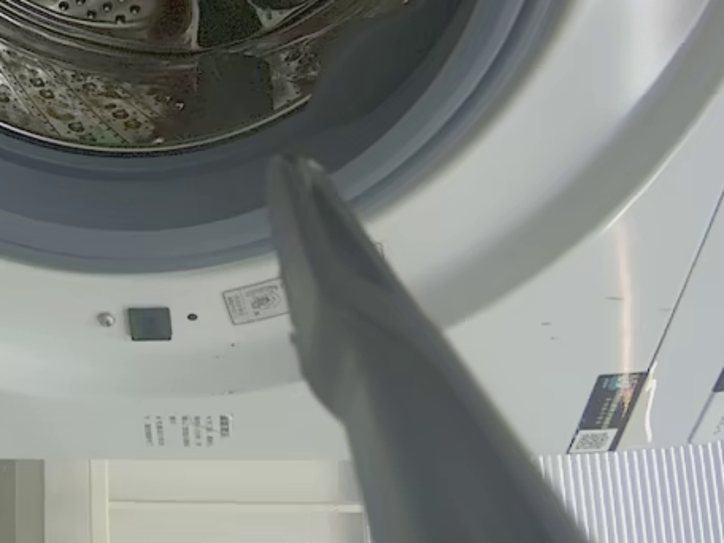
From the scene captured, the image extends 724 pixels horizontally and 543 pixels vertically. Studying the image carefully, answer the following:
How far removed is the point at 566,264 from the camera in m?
0.39

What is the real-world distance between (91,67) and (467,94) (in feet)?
1.48

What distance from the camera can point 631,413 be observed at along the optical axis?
18.82 inches

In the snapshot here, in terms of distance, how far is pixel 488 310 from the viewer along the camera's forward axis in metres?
0.41

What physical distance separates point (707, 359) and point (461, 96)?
0.678 feet

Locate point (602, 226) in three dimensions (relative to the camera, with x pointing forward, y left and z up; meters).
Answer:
(0.380, -0.099, 0.021)

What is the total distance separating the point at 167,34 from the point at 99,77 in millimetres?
83

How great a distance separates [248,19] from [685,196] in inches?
18.05

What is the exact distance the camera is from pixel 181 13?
696 millimetres

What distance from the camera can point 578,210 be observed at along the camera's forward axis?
380 mm

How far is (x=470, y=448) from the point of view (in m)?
0.07

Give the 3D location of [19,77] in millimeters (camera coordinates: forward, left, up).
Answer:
(609, 284, 160)

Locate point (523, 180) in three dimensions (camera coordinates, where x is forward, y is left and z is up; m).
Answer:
(0.375, -0.068, 0.041)

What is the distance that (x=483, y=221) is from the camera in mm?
388

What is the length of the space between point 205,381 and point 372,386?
0.36 m

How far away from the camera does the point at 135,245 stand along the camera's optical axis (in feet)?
1.21

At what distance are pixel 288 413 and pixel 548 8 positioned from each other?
0.788 feet

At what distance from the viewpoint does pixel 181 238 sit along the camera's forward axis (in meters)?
0.37
